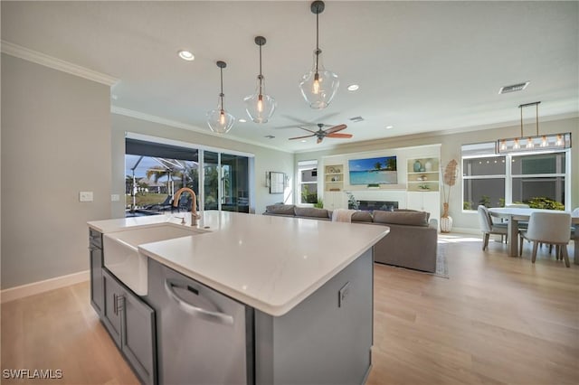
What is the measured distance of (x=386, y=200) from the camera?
6.80 metres

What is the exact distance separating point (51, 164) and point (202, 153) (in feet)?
9.97

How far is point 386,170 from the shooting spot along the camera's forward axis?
6664 mm

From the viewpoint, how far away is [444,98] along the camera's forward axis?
3697 millimetres

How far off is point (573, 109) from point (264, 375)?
276 inches

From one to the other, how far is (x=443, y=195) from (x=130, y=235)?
275 inches

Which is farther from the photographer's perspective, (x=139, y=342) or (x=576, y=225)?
(x=576, y=225)

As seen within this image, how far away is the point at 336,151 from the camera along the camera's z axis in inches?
301

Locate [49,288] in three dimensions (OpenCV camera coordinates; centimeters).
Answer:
(-284, 114, 255)

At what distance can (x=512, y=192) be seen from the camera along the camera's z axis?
521cm

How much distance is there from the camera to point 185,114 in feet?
14.2

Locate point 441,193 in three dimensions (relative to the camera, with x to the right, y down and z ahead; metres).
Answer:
(4.22, 0.04, 5.98)

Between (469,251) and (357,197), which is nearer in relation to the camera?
(469,251)

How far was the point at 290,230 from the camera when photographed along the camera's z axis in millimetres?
1561

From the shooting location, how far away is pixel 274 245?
1.16 m

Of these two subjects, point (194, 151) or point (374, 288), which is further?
point (194, 151)

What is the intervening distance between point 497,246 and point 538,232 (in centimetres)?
123

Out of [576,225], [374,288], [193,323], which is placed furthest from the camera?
[576,225]

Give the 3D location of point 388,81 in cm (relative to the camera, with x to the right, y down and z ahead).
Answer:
(141, -158, 308)

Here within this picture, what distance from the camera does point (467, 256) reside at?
380 centimetres

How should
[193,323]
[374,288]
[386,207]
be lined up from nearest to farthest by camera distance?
1. [193,323]
2. [374,288]
3. [386,207]

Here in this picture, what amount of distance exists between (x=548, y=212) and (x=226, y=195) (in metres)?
6.39

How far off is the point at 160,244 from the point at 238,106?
133 inches
